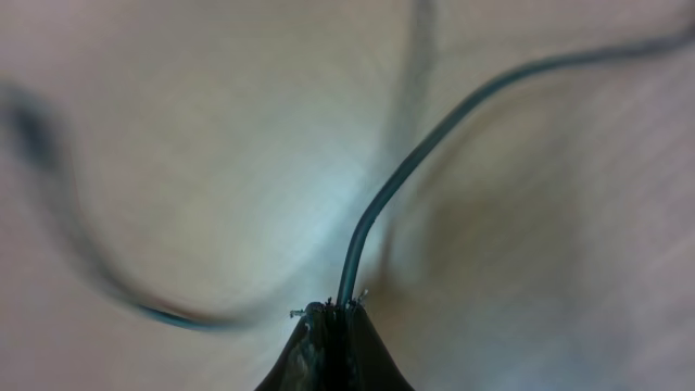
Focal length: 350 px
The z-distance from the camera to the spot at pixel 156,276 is 0.15 metres.
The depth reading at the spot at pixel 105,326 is 0.16 metres.
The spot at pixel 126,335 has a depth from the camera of 0.15 metres.
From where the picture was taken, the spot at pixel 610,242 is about 0.12 metres away.
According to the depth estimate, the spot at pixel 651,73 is 0.12 metres from the camera.
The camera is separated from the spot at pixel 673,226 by 0.12 metres.
